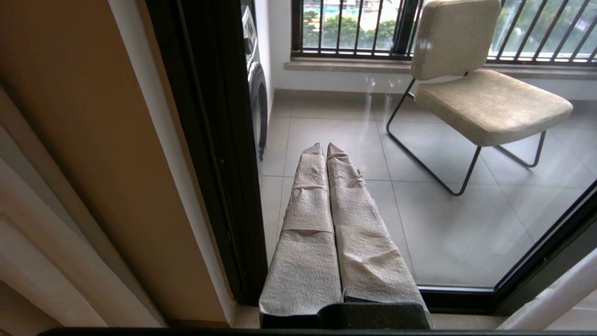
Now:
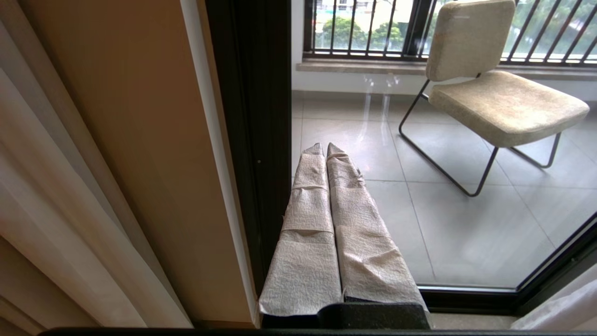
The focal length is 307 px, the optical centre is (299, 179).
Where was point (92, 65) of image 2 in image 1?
[27, 62]
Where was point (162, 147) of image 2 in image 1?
[110, 144]
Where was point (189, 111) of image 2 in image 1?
[131, 109]
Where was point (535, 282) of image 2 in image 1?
[512, 281]
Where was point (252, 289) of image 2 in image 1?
[225, 286]
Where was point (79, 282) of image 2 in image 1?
[27, 280]
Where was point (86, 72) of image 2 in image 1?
[23, 69]
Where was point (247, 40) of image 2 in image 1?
[197, 38]
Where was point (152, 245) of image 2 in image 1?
[115, 243]
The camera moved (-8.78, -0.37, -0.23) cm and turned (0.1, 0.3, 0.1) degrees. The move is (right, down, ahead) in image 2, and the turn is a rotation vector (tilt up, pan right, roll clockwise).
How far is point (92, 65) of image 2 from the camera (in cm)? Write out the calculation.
Same point in image 1: (27, 62)
Lens distortion: small
Without the rotation = (27, 62) rotated by (-0.1, -0.3, -0.1) degrees = (24, 63)
Disparity in x = 24 - 92 = -68 px
Pixels from centre = 24 - 299 = -275 px
Depth = (focal length * move right - pixels from centre * move ahead) / disparity = (307 * (-8.78) - (-275) * (-0.23)) / (-68) = (-2695.46 - 63.25) / (-68) = -2758.71 / (-68) = 40.6 cm
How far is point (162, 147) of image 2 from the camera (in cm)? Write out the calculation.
Same point in image 1: (110, 144)
Lens distortion: small
Without the rotation = (110, 144) rotated by (-0.1, -0.3, -0.1) degrees = (108, 145)
Disparity in x = 108 - 162 = -54 px
Pixels from centre = 108 - 299 = -191 px
Depth = (focal length * move right - pixels from centre * move ahead) / disparity = (307 * (-8.78) - (-191) * (-0.23)) / (-54) = (-2695.46 - 43.93) / (-54) = -2739.39 / (-54) = 50.7 cm
